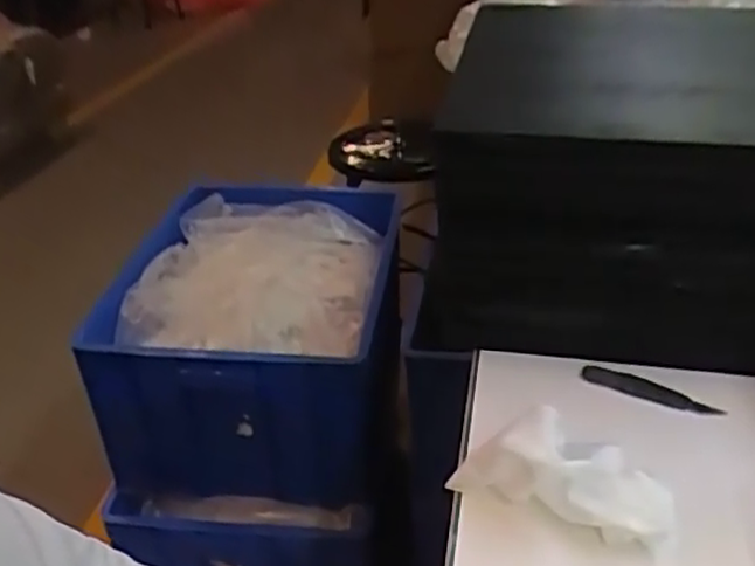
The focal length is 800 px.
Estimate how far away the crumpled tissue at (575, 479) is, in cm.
40.7
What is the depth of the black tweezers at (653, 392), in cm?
50.4
